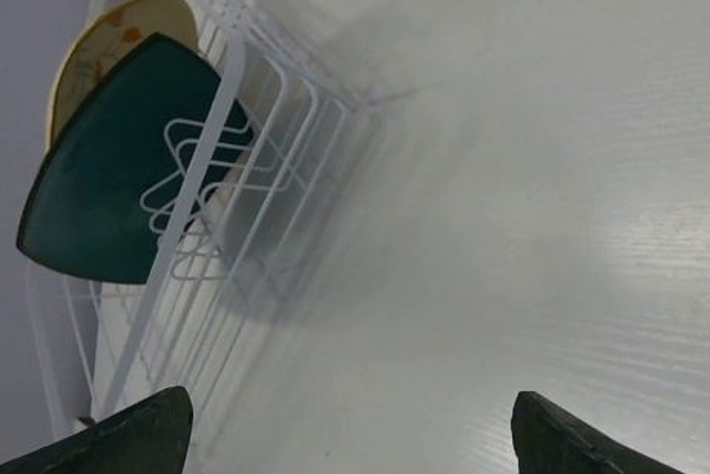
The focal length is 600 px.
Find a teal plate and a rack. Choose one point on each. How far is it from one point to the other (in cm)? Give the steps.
Teal plate: pixel (85, 226), depth ≈ 43.9 cm
Rack: pixel (213, 283), depth ≈ 56.6 cm
Offset across the image ≈ 7.0 cm
Depth offset = 56.6 − 43.9 = 12.7 cm
Distance = √(offset across the image² + depth offset²) = √(7.0² + 12.7²) = 14.5 cm
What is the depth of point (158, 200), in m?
0.464
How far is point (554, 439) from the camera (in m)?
0.112
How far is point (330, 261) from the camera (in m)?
0.430
